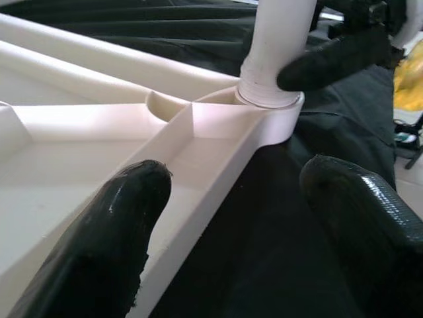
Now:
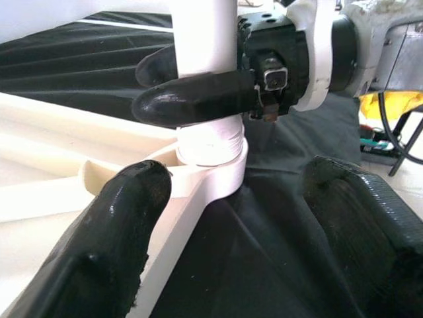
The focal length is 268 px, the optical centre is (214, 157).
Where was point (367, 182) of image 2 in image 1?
on the gripper
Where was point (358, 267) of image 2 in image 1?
on the gripper
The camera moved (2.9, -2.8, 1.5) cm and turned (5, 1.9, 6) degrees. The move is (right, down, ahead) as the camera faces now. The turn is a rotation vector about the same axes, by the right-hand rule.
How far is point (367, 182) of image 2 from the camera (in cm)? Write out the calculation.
Same point in image 1: it moves with the camera, so can't triangulate
Depth by eye ≈ 7.1 cm
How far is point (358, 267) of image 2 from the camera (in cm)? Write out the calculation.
Same point in image 1: it moves with the camera, so can't triangulate
Depth by eye ≈ 6.8 cm
